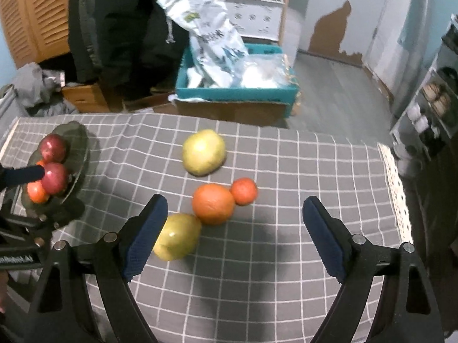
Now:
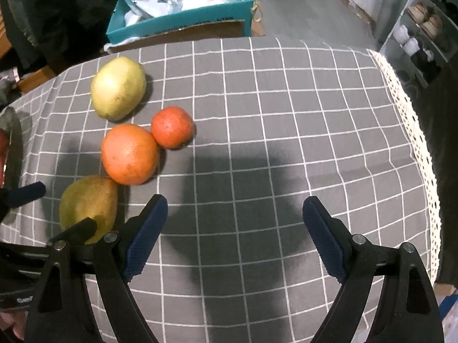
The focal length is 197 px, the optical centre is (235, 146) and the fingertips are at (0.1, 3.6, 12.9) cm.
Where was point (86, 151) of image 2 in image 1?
[165, 191]
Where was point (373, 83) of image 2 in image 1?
[376, 172]
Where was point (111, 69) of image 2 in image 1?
[206, 140]
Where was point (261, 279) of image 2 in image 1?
[287, 294]
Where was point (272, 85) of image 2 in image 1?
[308, 170]
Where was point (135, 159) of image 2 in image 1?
[224, 209]
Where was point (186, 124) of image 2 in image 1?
[256, 192]
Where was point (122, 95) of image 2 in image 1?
[213, 161]
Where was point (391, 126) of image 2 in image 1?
[383, 204]
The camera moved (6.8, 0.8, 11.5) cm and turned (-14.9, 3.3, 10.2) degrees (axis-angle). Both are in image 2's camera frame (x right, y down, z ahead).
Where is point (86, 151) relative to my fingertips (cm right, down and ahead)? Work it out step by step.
In image 1: (165, 191)
Lens distortion: too large to triangulate
Depth by eye ≈ 20.4 cm
Right of the camera ≈ -19.6 cm
Down from the camera ≈ 0.6 cm
Offset = (right, down, depth) - fingertips = (-19.6, 0.6, 20.4) - (0.1, 3.6, 12.9) = (-19.7, -3.0, 7.5) cm
Between the fingers? no
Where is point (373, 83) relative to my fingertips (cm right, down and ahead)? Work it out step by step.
In image 1: (376, 172)
Lens distortion: too large to triangulate
Depth by eye ≈ 23.0 cm
Right of the camera ≈ 20.8 cm
Down from the camera ≈ -9.6 cm
Offset = (right, down, depth) - fingertips = (20.8, -9.6, 23.0) - (0.1, 3.6, 12.9) = (20.7, -13.2, 10.1) cm
Between the fingers? no
